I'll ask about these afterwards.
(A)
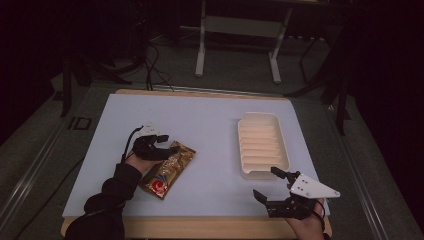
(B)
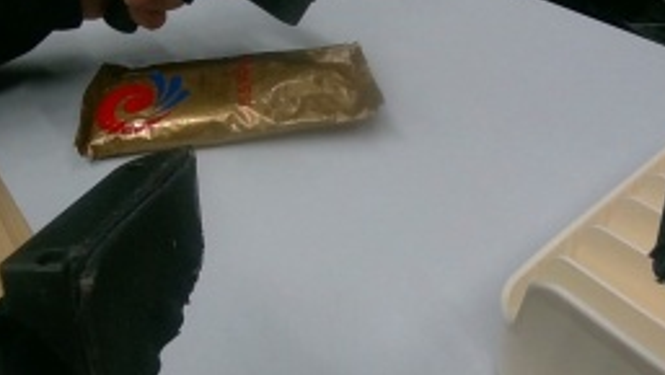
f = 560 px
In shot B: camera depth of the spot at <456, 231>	0.31 m
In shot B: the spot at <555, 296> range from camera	0.17 m
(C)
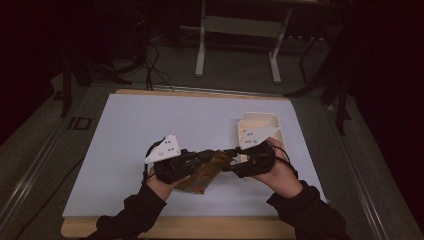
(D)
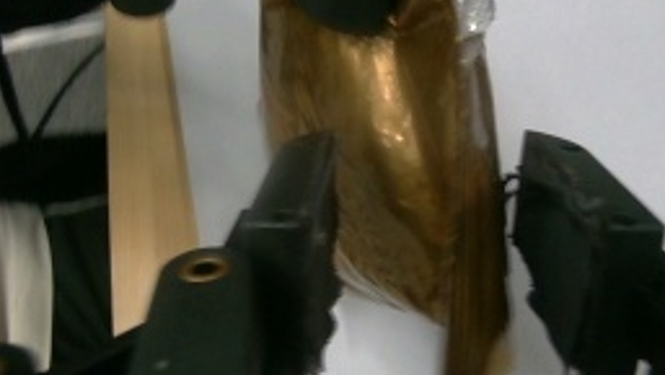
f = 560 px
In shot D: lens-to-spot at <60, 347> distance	0.34 m
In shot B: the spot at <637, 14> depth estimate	1.94 m
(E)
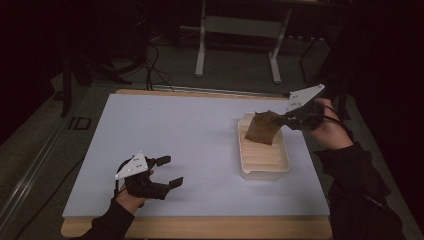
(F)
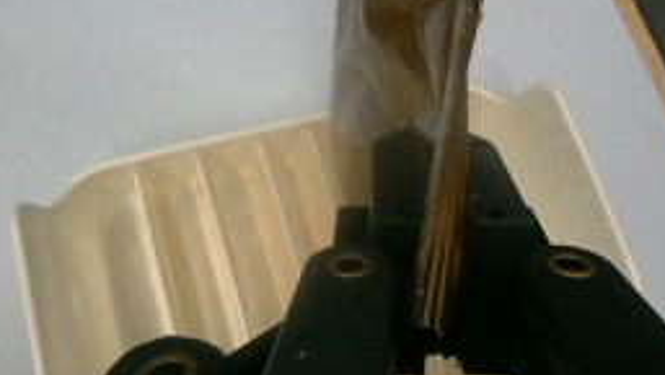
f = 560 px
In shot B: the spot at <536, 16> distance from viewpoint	0.52 m
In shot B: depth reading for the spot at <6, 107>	0.41 m
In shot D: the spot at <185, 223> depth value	0.34 m
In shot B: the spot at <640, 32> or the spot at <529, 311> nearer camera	the spot at <529, 311>
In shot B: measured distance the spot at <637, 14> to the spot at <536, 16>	1.75 m
